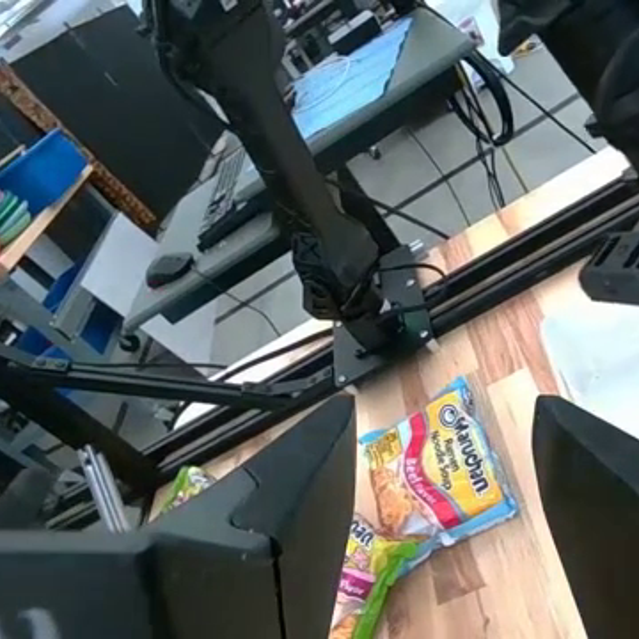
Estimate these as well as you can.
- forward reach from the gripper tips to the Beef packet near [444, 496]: 278mm.
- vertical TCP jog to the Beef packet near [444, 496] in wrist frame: 230mm down.
